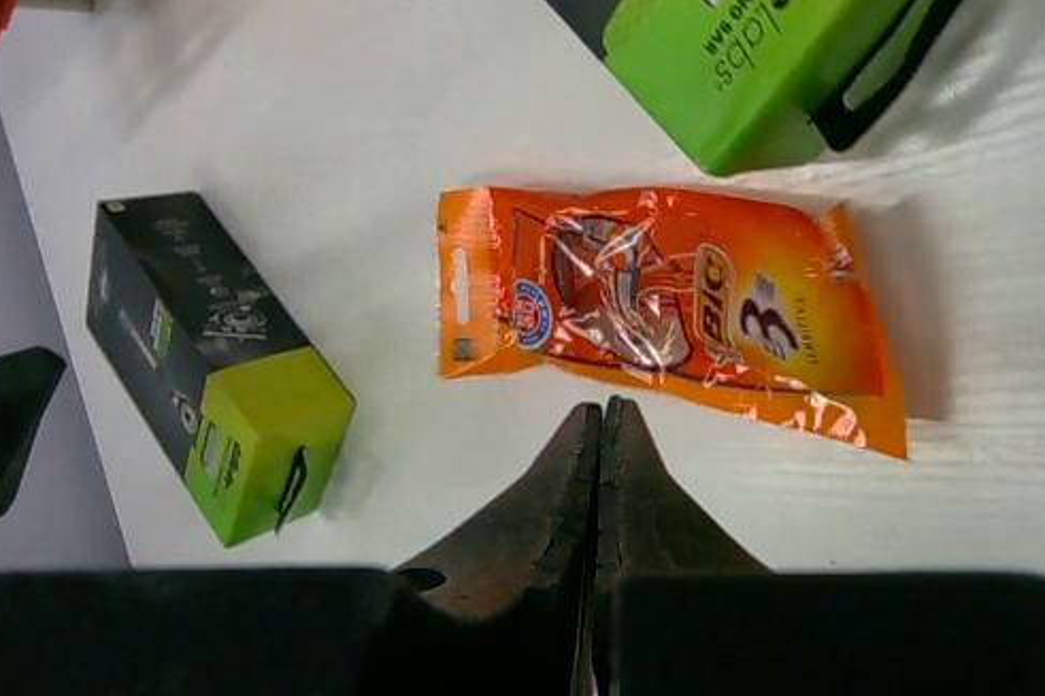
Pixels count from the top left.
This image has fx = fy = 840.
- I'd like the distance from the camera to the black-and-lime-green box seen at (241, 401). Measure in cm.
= 40.8
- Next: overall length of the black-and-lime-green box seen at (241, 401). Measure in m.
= 0.199
